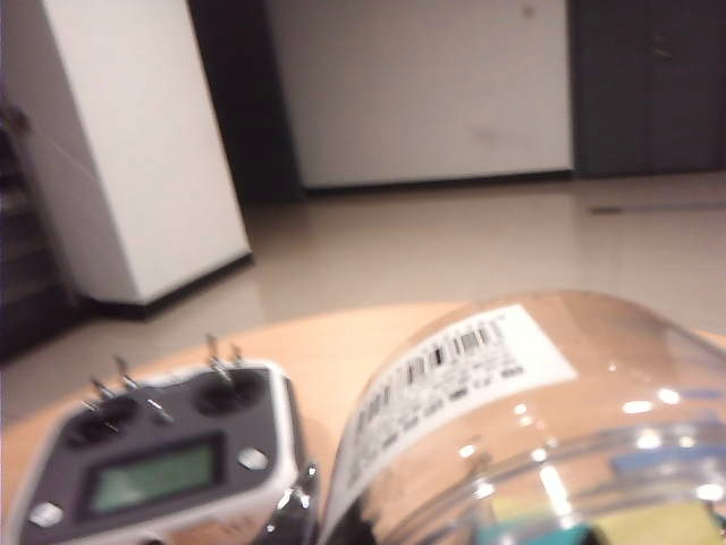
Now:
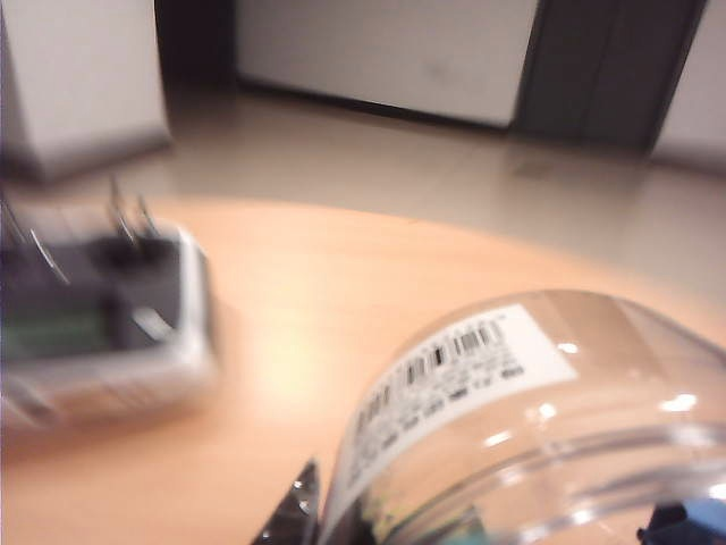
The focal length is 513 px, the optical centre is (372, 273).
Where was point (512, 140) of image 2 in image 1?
[576, 182]
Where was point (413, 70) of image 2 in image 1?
[462, 141]
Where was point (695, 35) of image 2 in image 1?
out of view
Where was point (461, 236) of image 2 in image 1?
hidden
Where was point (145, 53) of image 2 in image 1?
[221, 188]
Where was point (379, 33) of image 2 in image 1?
[422, 116]
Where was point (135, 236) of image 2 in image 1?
[226, 375]
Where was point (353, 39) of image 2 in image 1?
[399, 127]
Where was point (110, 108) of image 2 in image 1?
[199, 241]
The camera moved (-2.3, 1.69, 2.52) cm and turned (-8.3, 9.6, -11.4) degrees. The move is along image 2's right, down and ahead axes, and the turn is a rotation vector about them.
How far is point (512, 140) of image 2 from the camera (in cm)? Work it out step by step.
Match in image 1: (576, 182)
Lens distortion: small
Corrected for the turn = (576, 182) rotated by (8.3, -9.6, 11.4) degrees = (507, 144)
Parallax in x = 507 - 512 = -5 px, too small to triangulate
Depth ≈ 440.4 cm
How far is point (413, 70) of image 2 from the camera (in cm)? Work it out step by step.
Match in image 1: (462, 141)
Lens distortion: small
Corrected for the turn = (462, 141) rotated by (8.3, -9.6, 11.4) degrees = (410, 75)
Parallax in y = 75 - 70 = 5 px, too small to triangulate
Depth ≈ 437.0 cm
